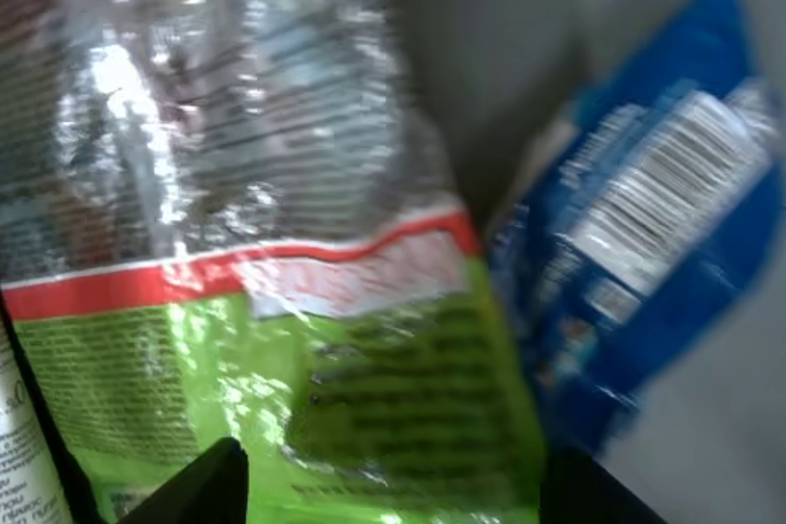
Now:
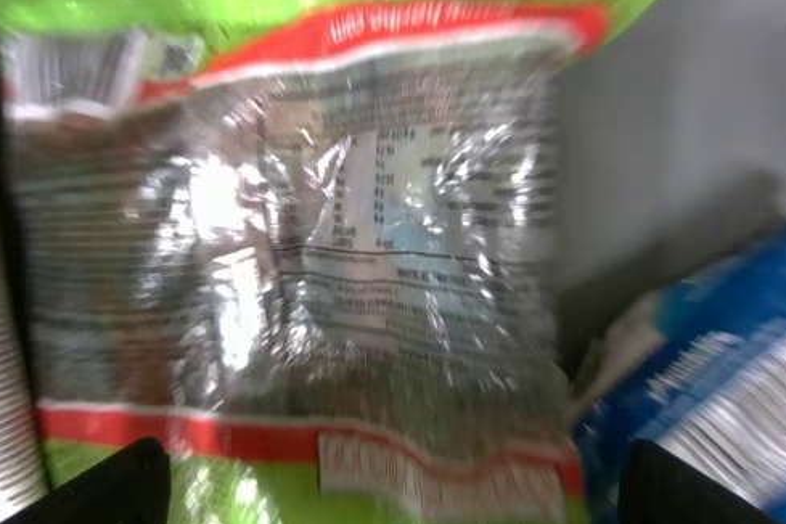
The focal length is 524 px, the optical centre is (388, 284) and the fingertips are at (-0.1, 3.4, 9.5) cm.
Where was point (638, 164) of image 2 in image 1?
out of view
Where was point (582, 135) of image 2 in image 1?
out of view
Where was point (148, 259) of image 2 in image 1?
[55, 110]
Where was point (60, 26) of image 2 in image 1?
out of view
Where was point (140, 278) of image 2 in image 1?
[53, 132]
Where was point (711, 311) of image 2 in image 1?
[618, 91]
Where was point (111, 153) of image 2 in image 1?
[2, 9]
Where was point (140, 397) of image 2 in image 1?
[82, 261]
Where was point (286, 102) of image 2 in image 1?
out of view
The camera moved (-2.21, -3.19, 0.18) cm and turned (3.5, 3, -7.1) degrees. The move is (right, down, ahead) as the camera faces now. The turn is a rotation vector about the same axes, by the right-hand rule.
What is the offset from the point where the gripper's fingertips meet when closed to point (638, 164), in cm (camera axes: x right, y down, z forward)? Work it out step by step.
In image 1: out of view, so can't triangulate
Estimated depth: about 12.9 cm
Right of the camera = (x - centre x) * depth / focal length = (638 - 388) * 12.9 / 524 = 6.2 cm
Down from the camera = (y - centre y) * depth / focal length = (164 - 284) * 12.9 / 524 = -3.0 cm
From the fingertips = (right, down, depth) - fingertips = (6.2, -3.0, 12.9) - (-0.1, 3.4, 9.5) = (6.3, -6.4, 3.4) cm
Would the fingertips close on that exact spot? no
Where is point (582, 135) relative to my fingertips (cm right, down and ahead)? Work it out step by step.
In image 1: out of view, so can't triangulate
Estimated depth: about 12.9 cm
Right of the camera = (x - centre x) * depth / focal length = (582 - 388) * 12.9 / 524 = 4.8 cm
Down from the camera = (y - centre y) * depth / focal length = (135 - 284) * 12.9 / 524 = -3.7 cm
From the fingertips = (right, down, depth) - fingertips = (4.8, -3.7, 12.9) - (-0.1, 3.4, 9.5) = (4.9, -7.1, 3.4) cm
Would the fingertips close on that exact spot? no
